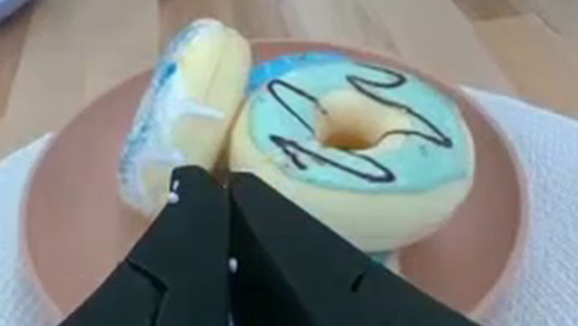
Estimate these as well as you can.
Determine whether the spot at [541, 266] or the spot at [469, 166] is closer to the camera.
The spot at [469, 166]
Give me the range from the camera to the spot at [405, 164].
0.24 metres
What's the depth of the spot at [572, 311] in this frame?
0.28 metres
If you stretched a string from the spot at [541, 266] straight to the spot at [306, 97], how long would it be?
0.11 metres
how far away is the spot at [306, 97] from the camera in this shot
0.27 metres
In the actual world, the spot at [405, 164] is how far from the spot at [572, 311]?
0.08 metres
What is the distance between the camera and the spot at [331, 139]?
0.26 metres
